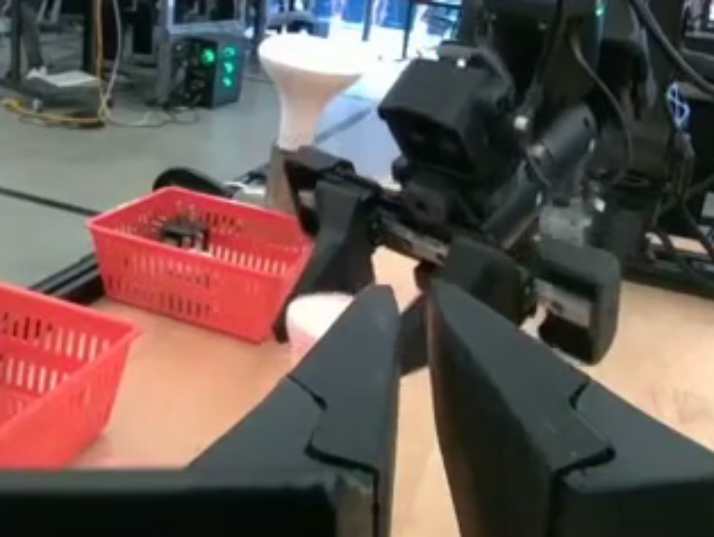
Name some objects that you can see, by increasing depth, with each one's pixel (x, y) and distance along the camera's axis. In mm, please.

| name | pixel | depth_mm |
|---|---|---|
| red plastic basket | [253, 260] | 576 |
| white stool | [308, 71] | 619 |
| black computer tower | [212, 73] | 4518 |

